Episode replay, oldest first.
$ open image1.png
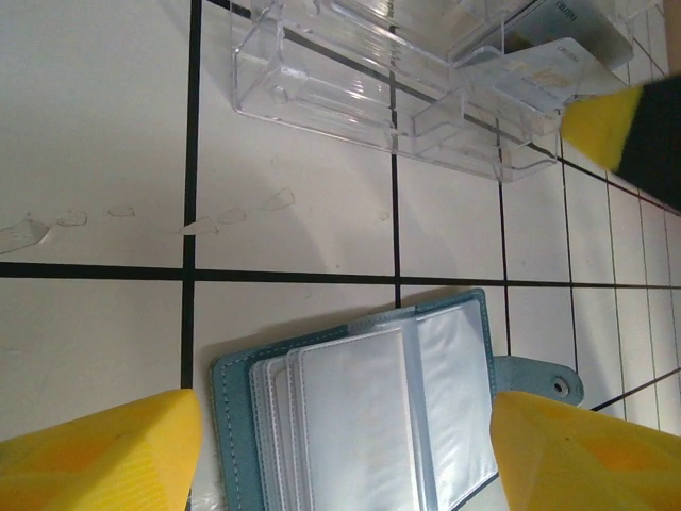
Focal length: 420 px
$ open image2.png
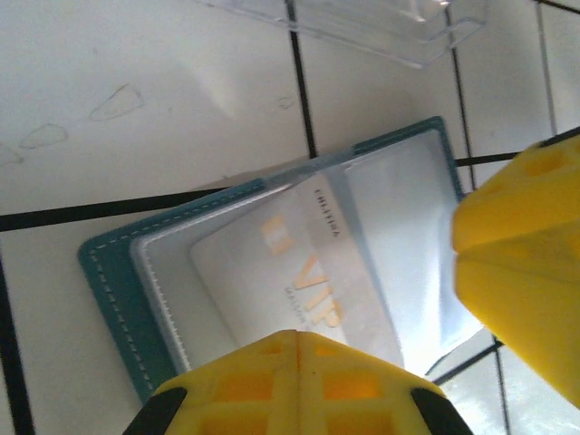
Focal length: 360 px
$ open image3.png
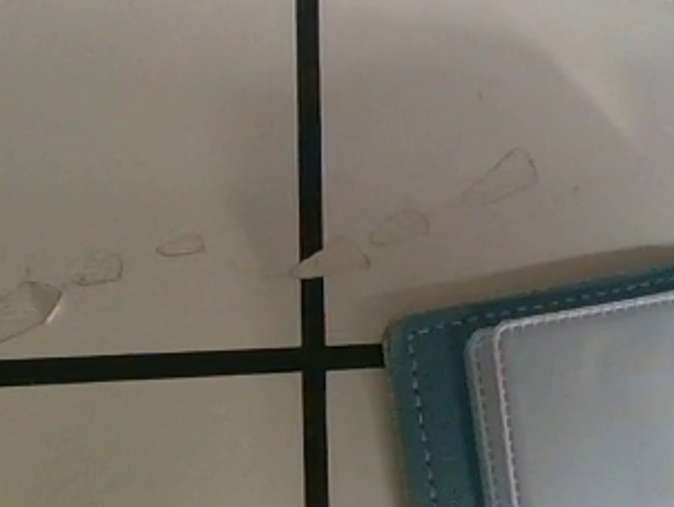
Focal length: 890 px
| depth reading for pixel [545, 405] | 147 mm |
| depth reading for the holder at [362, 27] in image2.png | 152 mm |
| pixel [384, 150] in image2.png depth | 144 mm |
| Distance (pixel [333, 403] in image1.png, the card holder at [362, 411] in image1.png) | 15 mm |
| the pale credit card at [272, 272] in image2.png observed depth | 114 mm |
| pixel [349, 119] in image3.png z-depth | 147 mm |
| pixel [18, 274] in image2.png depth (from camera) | 88 mm |
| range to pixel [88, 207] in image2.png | 97 mm |
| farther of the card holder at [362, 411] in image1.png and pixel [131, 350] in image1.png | The card holder at [362, 411] in image1.png |
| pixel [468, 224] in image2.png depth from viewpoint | 103 mm |
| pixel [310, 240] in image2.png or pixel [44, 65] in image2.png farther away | Pixel [310, 240] in image2.png |
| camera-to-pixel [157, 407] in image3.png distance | 137 mm |
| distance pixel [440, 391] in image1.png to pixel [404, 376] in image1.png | 30 mm |
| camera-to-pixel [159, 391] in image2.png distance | 64 mm |
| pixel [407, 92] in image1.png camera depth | 216 mm |
